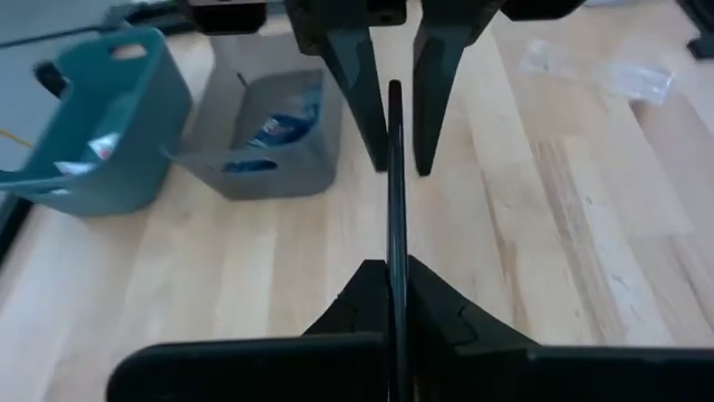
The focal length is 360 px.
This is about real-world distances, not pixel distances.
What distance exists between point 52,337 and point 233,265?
17.4cm

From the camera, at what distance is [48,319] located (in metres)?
0.33

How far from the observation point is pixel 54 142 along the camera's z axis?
388 millimetres

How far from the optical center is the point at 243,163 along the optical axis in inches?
11.79

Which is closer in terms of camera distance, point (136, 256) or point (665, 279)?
point (665, 279)

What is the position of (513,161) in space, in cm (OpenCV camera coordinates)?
(13.5, -3.8, 31.6)

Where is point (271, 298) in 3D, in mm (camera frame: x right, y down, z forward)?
(-72, 77, 296)

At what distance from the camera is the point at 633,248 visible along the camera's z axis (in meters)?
0.26

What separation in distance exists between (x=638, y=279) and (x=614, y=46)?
24.5 cm

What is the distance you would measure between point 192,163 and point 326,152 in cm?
11.2

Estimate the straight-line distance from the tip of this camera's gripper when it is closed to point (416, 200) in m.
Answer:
0.21

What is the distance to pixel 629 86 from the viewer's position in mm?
331

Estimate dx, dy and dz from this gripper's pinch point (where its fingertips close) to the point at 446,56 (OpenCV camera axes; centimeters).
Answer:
(2.4, -7.7, 3.1)

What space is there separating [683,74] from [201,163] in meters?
0.43

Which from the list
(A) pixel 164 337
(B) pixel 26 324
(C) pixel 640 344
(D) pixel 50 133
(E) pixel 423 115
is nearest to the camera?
(E) pixel 423 115

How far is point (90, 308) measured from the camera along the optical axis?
0.33m

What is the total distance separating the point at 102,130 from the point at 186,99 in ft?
0.39

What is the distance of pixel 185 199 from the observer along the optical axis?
0.37 m

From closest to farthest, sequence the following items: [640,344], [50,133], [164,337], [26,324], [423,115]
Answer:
1. [423,115]
2. [640,344]
3. [164,337]
4. [26,324]
5. [50,133]

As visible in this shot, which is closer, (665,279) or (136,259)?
(665,279)

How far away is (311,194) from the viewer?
1.118 feet

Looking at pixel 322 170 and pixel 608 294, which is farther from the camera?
pixel 322 170

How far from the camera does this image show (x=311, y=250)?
0.31m

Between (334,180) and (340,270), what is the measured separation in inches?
3.54

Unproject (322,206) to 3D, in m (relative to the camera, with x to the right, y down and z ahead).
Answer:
(-0.034, 0.001, 0.332)

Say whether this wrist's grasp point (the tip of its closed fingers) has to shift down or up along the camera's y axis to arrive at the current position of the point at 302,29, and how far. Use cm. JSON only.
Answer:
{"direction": "up", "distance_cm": 9.1}

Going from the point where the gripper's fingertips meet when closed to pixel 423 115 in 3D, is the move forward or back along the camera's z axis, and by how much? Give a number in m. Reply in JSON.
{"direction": "forward", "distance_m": 0.036}
